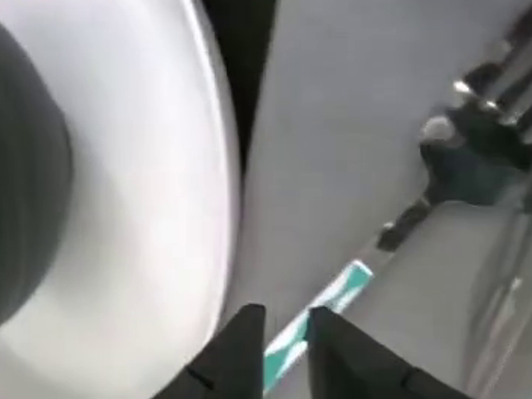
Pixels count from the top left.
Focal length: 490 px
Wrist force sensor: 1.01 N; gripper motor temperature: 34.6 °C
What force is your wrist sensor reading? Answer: 1.01 N
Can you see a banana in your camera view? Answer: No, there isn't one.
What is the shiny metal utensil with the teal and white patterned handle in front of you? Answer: It is a fork.
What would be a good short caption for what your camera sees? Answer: Gripper above a fork beside a white plate
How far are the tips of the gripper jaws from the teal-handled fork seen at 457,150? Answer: about 0.057 meters
